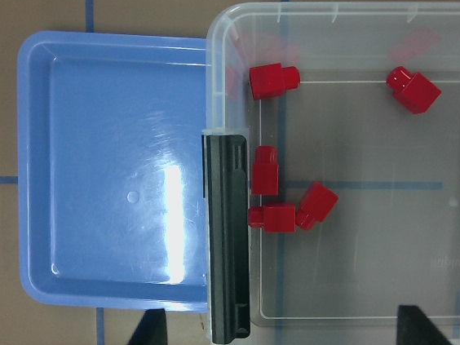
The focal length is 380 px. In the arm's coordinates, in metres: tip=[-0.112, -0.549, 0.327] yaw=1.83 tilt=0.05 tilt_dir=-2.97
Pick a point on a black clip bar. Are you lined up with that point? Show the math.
Black clip bar: pixel (227, 236)
Going straight down, the gripper lands at: (261, 212)
Gap right in the image ≈ -0.031 m
Gap up in the image ≈ 0.003 m
Image right, in the arm's axes = (cos(yaw), sin(yaw)) = (cos(1.83), sin(1.83)) = (-0.256, 0.967)
Image up, in the arm's axes = (-sin(yaw), cos(yaw)) = (-0.967, -0.256)
Move = gap right × image right + gap up × image up = -0.031 × (-0.256, 0.967) + 0.003 × (-0.967, -0.256) = (0.005, -0.031) m
New position = tip + move = (-0.112, -0.549) + (0.005, -0.031) = (-0.107, -0.580) m
Distance to move = √(0.005² + (-0.031)²) = 0.031 m
Lined up (within 0.02 m)? 0.031 ≥ 0.02, so no
